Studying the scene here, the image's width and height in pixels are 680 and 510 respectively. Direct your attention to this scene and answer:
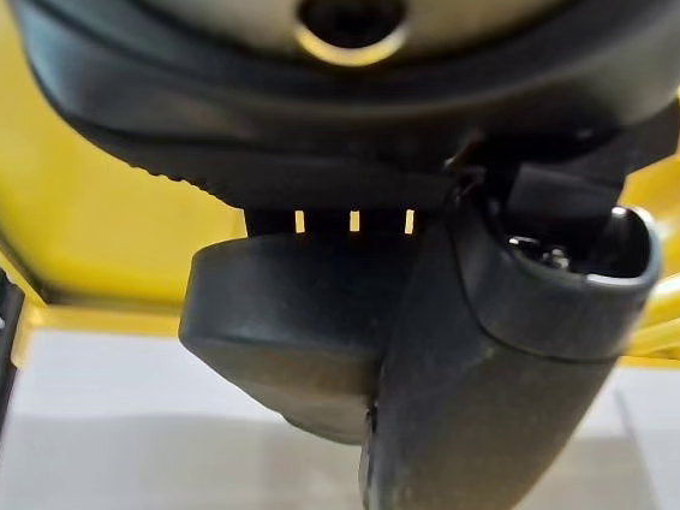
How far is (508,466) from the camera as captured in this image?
75 millimetres

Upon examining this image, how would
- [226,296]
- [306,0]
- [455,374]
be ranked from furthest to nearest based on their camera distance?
[226,296] → [455,374] → [306,0]

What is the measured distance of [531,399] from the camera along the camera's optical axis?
6.7 cm

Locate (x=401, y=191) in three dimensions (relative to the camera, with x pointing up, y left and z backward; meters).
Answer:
(0.012, -0.012, -0.071)

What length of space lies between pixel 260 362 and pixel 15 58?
16.7 centimetres

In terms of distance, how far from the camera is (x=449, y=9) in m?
0.047

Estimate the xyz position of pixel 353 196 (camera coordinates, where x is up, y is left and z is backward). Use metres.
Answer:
(0.012, -0.003, -0.074)

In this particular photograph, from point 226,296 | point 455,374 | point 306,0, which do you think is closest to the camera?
point 306,0

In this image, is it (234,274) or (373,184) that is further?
(234,274)

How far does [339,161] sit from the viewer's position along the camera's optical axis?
0.216 ft

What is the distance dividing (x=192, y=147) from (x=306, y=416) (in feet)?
0.282

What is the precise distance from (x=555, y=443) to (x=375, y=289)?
0.050m

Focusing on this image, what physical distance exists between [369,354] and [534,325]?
0.125 feet

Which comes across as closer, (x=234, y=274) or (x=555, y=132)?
(x=555, y=132)

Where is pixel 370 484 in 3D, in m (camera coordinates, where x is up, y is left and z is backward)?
(-0.060, -0.008, -0.092)

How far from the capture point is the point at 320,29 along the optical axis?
0.166 feet

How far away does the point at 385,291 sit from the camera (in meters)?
0.089

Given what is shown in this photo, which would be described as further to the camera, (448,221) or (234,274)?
(234,274)

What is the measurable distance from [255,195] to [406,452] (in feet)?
0.218

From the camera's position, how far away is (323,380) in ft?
0.302

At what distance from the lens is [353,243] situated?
95 millimetres

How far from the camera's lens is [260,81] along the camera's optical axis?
53 millimetres
